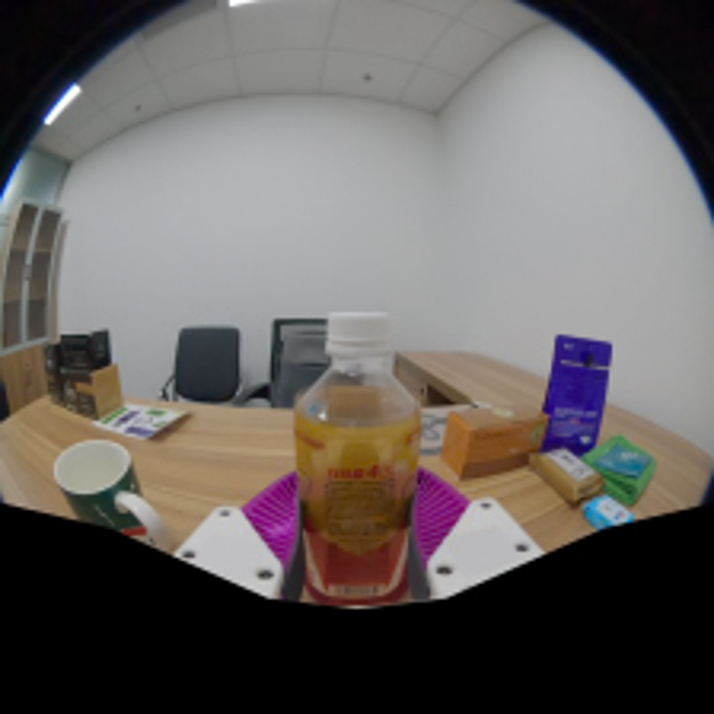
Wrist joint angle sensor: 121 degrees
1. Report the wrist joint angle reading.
The wrist joint angle is 121 degrees.
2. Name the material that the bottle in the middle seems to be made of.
clear plastic
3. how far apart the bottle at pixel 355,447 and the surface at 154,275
1.81 m
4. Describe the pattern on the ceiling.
a grid of square panels
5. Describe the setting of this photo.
an office room
